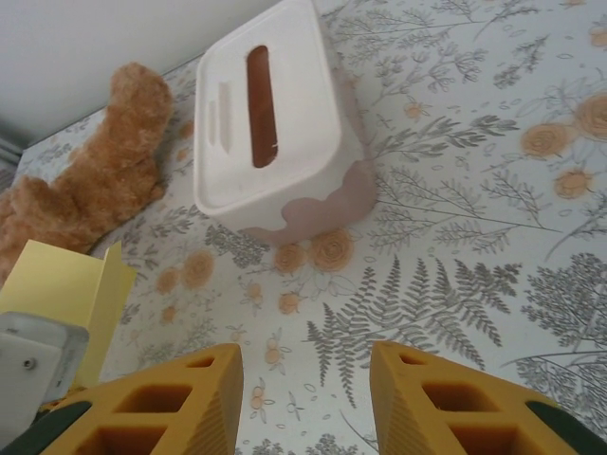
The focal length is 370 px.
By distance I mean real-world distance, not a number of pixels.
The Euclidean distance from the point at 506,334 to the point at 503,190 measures 10.0 cm.
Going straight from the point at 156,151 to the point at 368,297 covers 35.8 cm.
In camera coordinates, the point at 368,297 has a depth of 28.2 cm.
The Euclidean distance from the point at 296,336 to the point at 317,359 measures 2.6 cm.
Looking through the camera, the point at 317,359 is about 28.3 cm away.
